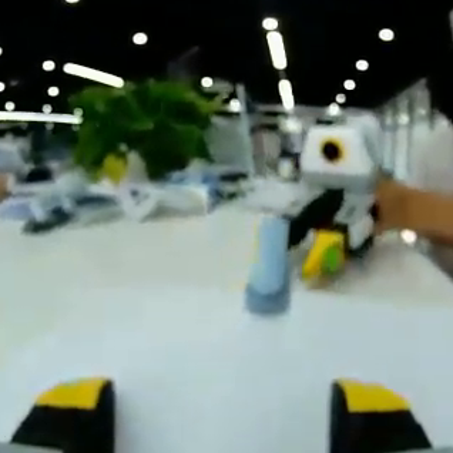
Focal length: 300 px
The blue punch: how wide?

0.025 metres

Depth of the green plant from the viewer?

0.476 metres

Measure longest side of the blue punch.

0.065 metres

camera to the blue punch distance pls

0.193 metres

